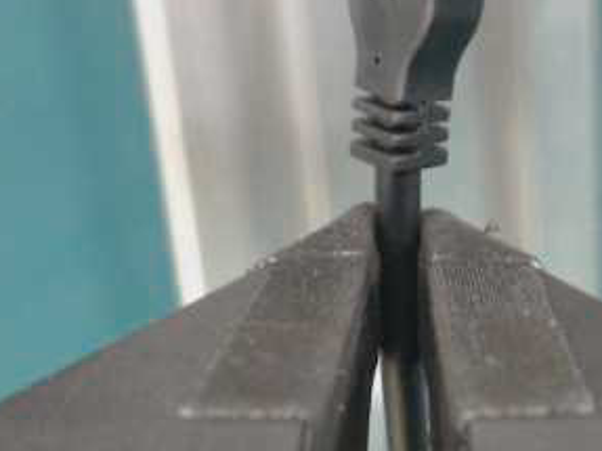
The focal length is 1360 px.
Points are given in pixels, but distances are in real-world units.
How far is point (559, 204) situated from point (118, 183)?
0.066m

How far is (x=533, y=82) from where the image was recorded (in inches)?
7.44

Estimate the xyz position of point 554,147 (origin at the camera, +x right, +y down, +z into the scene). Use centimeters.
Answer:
(3.7, -1.1, 19.4)

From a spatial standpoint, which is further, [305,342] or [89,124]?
[89,124]

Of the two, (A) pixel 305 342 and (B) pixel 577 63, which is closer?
(A) pixel 305 342

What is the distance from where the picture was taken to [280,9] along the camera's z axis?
0.189m

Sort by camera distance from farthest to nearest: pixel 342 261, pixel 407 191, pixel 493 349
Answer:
pixel 407 191
pixel 342 261
pixel 493 349

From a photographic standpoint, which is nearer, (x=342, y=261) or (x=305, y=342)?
(x=305, y=342)

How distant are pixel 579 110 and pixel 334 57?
0.036 m

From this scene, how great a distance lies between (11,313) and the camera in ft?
0.694

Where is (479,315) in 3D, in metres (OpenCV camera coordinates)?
(0.014, 0.007, 0.110)

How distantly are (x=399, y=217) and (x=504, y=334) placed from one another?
50mm

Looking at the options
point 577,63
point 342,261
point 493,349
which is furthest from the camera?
point 577,63

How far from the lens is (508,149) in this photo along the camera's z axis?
19.4cm

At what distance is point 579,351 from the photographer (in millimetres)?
98

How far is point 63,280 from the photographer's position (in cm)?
21.1

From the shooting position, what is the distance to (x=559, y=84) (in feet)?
0.623

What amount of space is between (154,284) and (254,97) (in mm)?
38

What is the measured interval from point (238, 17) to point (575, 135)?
0.051 m

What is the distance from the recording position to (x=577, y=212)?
0.201 metres

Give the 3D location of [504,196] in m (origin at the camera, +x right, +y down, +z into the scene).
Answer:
(0.029, -0.004, 0.196)

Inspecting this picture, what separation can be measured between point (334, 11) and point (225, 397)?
106 mm

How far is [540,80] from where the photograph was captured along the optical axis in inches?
7.44
